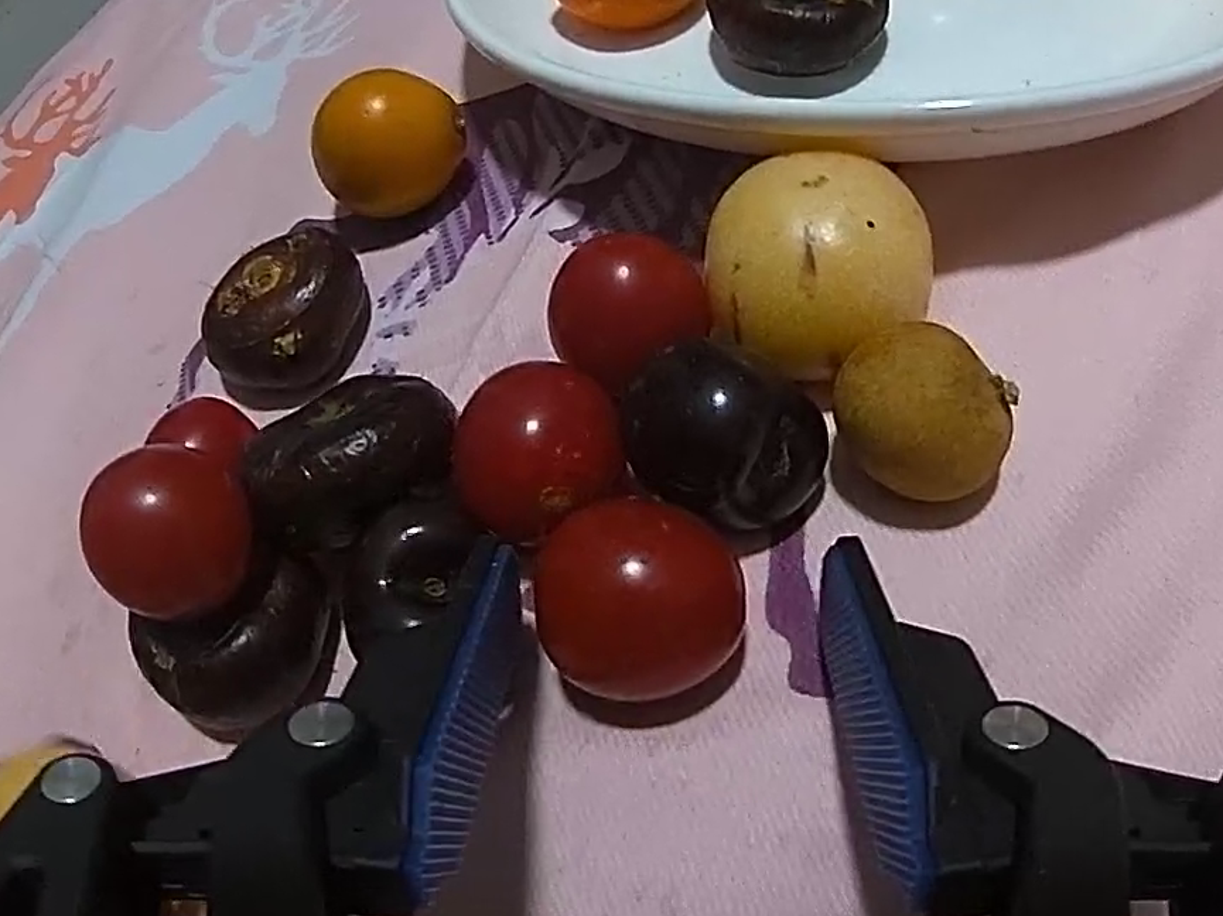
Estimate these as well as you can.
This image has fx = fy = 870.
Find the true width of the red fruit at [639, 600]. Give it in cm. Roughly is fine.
Approximately 3 cm.
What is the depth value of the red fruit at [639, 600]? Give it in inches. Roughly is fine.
Approximately 4 in.
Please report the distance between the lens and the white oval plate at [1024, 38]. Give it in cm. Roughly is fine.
Approximately 20 cm.
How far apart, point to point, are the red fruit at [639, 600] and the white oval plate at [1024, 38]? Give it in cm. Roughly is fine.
Approximately 17 cm.
